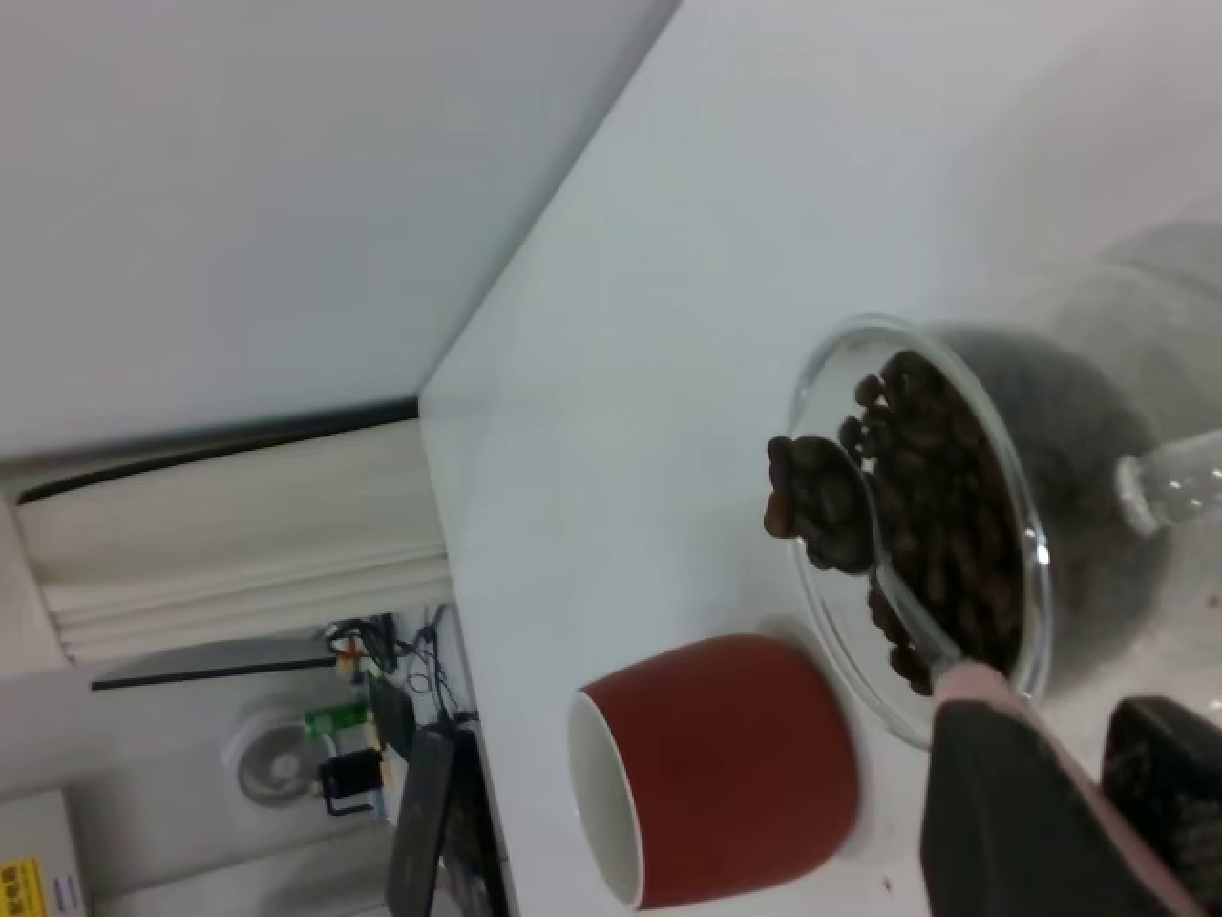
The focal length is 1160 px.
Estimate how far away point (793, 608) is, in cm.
45.2
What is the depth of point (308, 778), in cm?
314.7
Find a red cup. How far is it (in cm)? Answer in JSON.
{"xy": [711, 753], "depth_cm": 39.9}
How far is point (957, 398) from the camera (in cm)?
23.0
